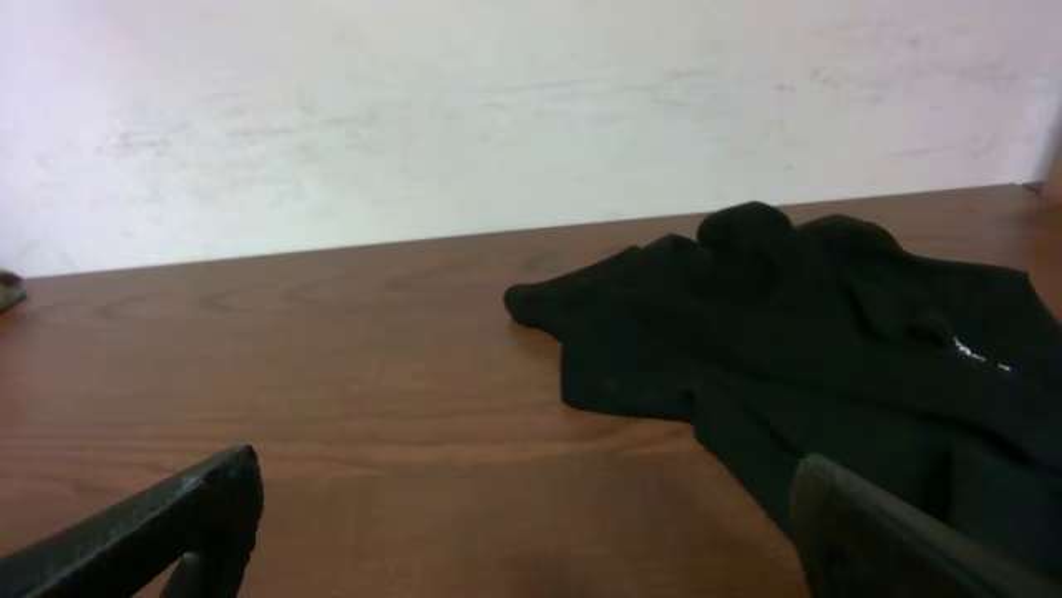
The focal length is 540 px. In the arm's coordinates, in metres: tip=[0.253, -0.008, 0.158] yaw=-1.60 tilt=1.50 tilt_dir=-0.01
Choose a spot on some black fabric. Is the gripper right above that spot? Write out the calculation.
Black fabric: at (780, 333)
Going straight down, the gripper lands: below the picture
Offset right in the picture ≈ 0.152 m
Offset up in the picture ≈ 0.247 m
Picture right, in the arm's axes = (cos(yaw), sin(yaw)) = (cos(-1.60), sin(-1.60)) = (-0.029, -1.000)
Picture up, in the arm's axes = (-sin(yaw), cos(yaw)) = (1.000, -0.029)
Move = offset right * picture right + offset up * picture up = 0.152 * (-0.029, -1.000) + 0.247 * (1.000, -0.029) = (0.243, -0.159) m
New position = tip + move = (0.253, -0.008) + (0.243, -0.159) = (0.496, -0.167) m
Distance to move = sqrt(0.243^2 + (-0.159)^2) = 0.290 m
Lined up (within 0.02 m)? 0.290 >= 0.02, so no
